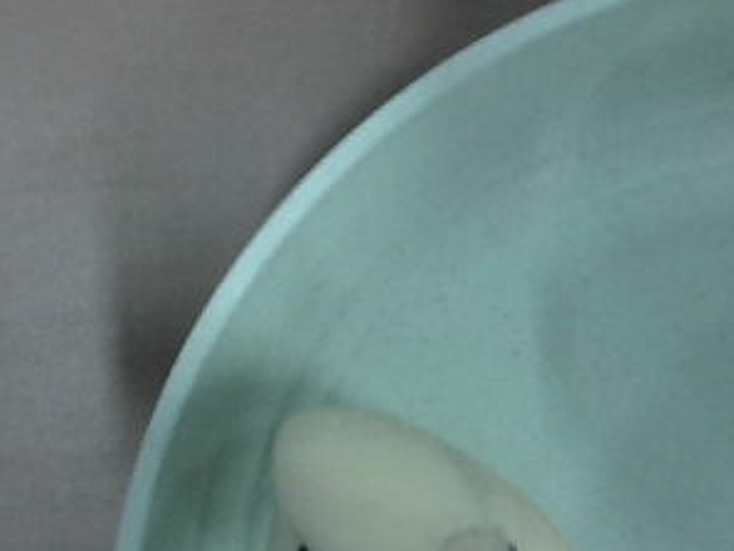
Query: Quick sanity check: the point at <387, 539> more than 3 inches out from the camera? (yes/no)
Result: Yes
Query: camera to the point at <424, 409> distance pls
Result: 7.0 inches
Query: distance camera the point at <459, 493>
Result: 6.0 inches
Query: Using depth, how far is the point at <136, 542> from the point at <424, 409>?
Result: 1.9 inches
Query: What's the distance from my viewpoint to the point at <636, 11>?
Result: 5.9 inches
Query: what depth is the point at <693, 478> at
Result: 7.2 inches
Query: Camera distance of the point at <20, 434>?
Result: 7.1 inches
